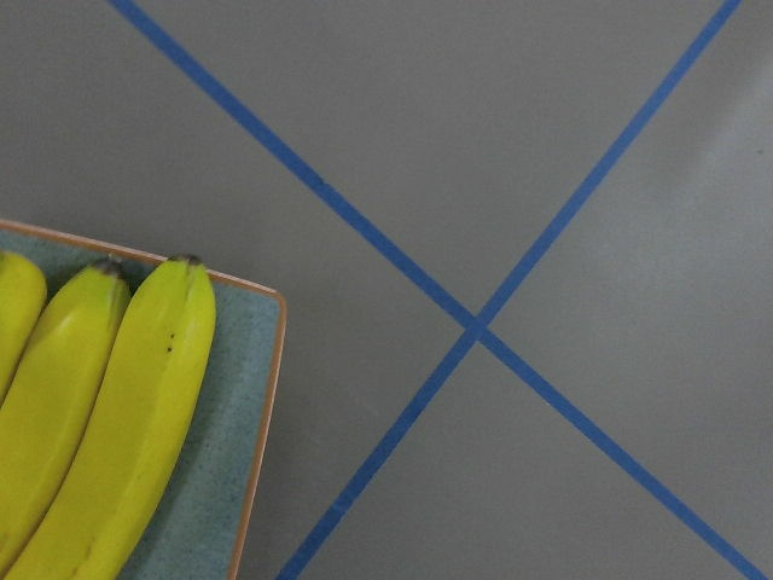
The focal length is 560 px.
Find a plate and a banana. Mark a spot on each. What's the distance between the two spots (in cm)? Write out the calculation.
Plate: pixel (197, 531), depth ≈ 27.1 cm
Banana: pixel (94, 522), depth ≈ 24.5 cm
Offset in the image plane ≈ 3.9 cm
Depth offset = 27.1 − 24.5 = 2.6 cm
Total distance = √(offset in the image plane² + depth offset²) = √(3.9² + 2.6²) = 4.7 cm
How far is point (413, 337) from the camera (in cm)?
35.4
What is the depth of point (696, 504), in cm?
39.6
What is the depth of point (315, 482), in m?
0.335
